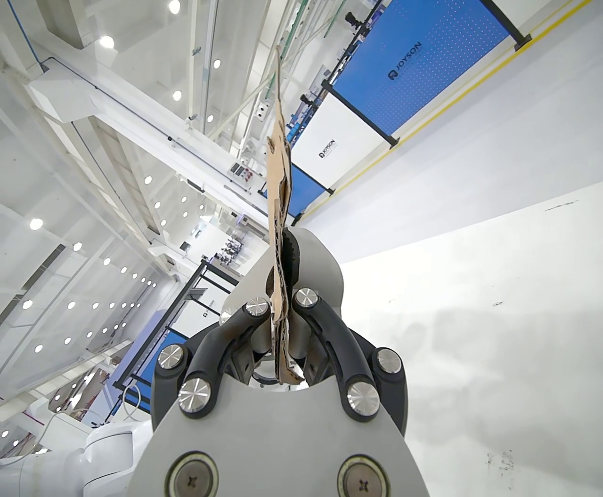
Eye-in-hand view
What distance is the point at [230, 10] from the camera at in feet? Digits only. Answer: 11.9
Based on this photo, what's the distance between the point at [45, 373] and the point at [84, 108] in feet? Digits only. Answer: 18.0
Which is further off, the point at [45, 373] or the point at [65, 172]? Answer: point at [45, 373]
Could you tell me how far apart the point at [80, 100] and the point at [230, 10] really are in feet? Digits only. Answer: 9.9
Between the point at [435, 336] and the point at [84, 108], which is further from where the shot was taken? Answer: point at [84, 108]
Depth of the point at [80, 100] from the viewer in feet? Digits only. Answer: 8.0
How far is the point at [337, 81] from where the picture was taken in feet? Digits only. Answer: 7.8
